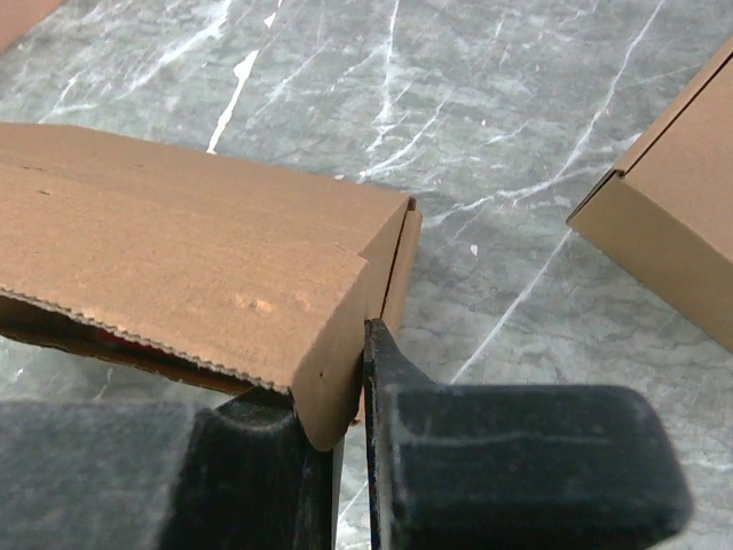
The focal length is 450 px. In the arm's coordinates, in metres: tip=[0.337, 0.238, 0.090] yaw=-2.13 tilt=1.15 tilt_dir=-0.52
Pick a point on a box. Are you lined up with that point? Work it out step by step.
Box: pixel (243, 272)
Where the gripper would land if lowered straight down: (365, 322)
Offset right in the picture ~ -0.020 m
Offset up in the picture ~ 0.003 m
Picture right, in the arm's axes = (cos(yaw), sin(yaw)) = (cos(-2.13), sin(-2.13)) = (-0.531, -0.848)
Picture up, in the arm's axes = (-sin(yaw), cos(yaw)) = (0.848, -0.531)
Move = offset right * picture right + offset up * picture up = -0.020 * (-0.531, -0.848) + 0.003 * (0.848, -0.531) = (0.013, 0.015) m
Target = tip + move = (0.337, 0.238) + (0.013, 0.015) = (0.350, 0.253) m
Distance to move = sqrt(0.013**2 + 0.015**2) = 0.01985 m
Lined up (within 0.02 m)? 0.01985 < 0.02, so yes
